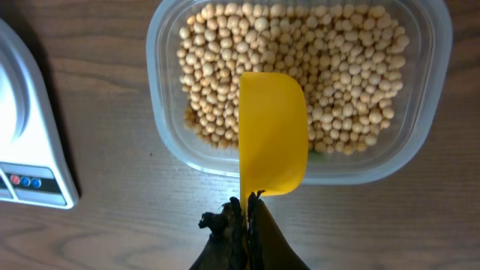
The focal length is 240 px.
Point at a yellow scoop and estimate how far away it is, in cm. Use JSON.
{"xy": [272, 112], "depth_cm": 11.0}
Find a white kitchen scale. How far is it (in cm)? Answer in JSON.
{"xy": [35, 177], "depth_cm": 26.6}
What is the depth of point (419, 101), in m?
0.13
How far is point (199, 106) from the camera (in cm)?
17.1
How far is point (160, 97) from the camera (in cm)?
15.3
